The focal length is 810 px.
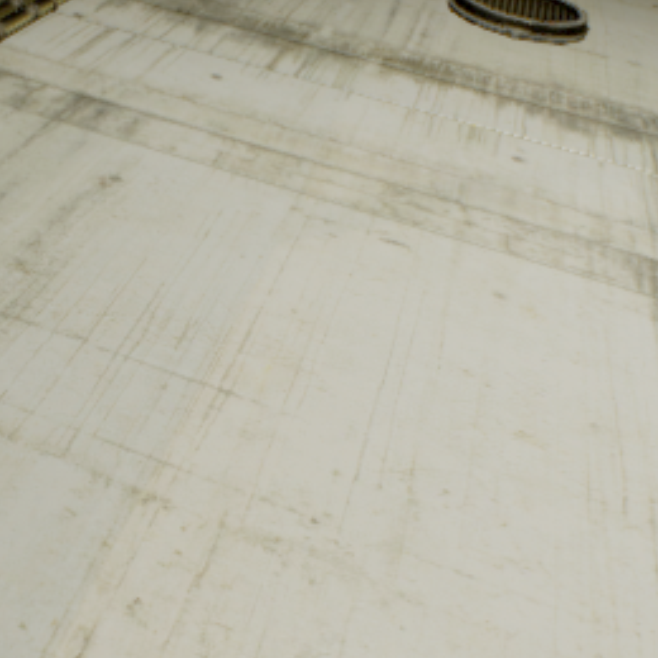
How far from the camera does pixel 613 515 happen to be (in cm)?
215

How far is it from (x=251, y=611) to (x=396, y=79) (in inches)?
127

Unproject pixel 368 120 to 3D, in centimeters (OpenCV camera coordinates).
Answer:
(13, -90, 379)

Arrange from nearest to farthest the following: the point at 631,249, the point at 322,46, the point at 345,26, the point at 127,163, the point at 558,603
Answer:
the point at 558,603 < the point at 127,163 < the point at 631,249 < the point at 322,46 < the point at 345,26

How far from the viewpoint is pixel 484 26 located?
17.2 feet

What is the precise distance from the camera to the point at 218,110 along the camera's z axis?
11.6ft

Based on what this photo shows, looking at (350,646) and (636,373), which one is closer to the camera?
(350,646)

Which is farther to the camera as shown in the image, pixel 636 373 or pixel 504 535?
pixel 636 373

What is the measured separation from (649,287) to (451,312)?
83 centimetres

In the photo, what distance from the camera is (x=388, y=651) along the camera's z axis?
163cm

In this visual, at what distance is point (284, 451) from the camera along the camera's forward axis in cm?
200

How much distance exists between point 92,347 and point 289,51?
262cm

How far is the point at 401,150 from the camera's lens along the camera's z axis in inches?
142

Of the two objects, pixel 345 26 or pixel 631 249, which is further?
pixel 345 26

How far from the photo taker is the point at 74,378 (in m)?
2.00

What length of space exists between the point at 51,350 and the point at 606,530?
1445 millimetres

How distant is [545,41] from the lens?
526 cm

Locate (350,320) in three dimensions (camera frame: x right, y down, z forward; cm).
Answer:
(4, -2, 253)

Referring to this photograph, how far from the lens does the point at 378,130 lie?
3727 mm

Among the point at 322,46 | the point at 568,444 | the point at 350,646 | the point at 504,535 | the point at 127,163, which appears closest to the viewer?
the point at 350,646

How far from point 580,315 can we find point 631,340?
17 centimetres

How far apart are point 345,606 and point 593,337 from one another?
56.7 inches

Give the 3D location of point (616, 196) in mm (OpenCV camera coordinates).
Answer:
(1111, -516, 3716)
